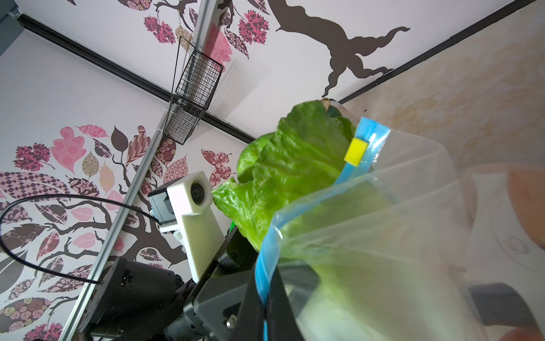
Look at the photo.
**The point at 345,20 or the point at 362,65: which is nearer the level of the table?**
The point at 362,65 is lower.

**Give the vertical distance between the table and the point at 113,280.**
Its height is 13.8 inches.

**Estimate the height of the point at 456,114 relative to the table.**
It's 0.0 inches up.

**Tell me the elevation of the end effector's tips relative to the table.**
I'd estimate 11.4 inches.

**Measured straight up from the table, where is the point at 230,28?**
It's 13.6 inches up.

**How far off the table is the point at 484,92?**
It's 0.0 inches up.

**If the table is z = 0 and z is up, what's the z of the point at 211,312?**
It's 11.4 inches up.

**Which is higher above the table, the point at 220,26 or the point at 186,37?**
The point at 186,37 is higher.

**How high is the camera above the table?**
It's 13.6 inches up.

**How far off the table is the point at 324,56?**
It's 4.6 inches up.

